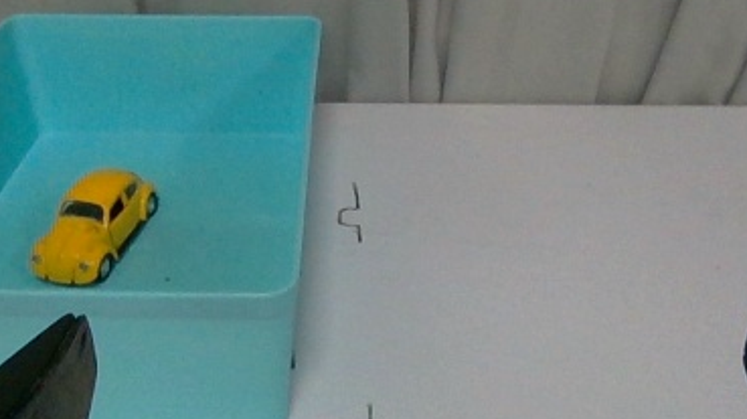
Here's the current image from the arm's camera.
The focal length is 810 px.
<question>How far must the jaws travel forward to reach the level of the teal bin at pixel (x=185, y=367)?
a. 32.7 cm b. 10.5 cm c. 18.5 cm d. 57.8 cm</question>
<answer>c</answer>
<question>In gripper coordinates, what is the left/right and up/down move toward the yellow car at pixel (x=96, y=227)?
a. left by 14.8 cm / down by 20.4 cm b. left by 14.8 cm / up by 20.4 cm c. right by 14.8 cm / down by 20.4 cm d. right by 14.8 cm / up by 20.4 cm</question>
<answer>a</answer>
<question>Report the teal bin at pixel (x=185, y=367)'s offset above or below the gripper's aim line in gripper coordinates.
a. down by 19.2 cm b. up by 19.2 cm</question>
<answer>a</answer>
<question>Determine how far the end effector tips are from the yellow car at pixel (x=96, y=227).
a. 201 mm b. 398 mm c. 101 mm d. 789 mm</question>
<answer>b</answer>
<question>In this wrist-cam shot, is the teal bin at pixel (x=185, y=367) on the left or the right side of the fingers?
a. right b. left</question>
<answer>b</answer>
